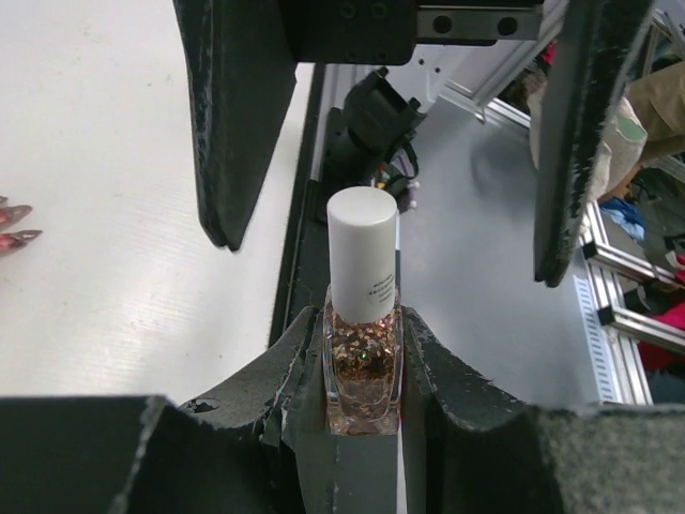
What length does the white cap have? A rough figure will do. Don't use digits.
Three centimetres

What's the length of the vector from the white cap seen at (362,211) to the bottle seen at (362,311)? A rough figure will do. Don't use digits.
Three centimetres

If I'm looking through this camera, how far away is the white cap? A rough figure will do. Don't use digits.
Ten centimetres

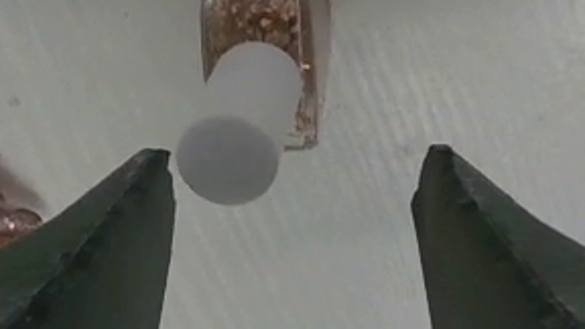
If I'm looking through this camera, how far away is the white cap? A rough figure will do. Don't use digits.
Thirteen centimetres

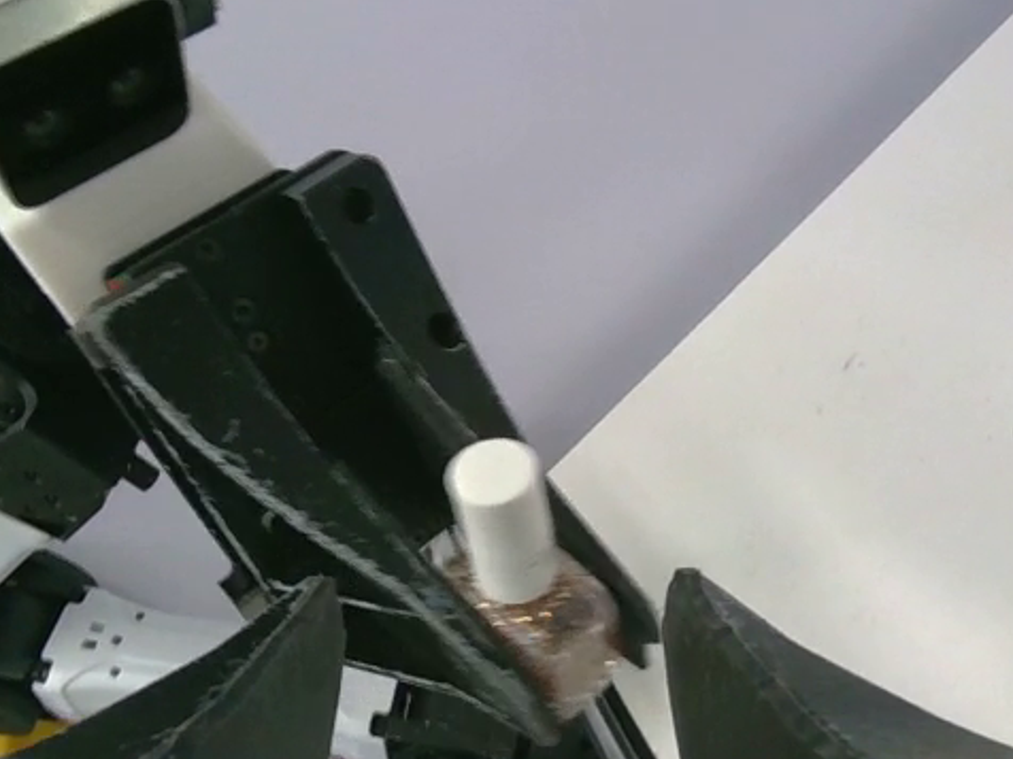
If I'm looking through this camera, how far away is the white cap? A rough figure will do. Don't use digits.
Sixteen centimetres

